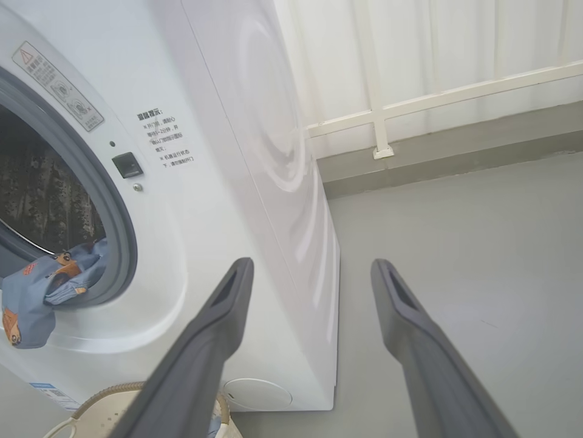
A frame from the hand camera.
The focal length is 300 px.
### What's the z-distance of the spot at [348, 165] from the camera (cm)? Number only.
118.7

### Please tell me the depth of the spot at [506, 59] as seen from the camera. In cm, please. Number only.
96.5

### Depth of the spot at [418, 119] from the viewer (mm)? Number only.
1182

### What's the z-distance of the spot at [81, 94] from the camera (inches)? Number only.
10.4

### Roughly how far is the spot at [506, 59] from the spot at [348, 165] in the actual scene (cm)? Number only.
61.4

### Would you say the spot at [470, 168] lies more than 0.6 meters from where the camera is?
Yes

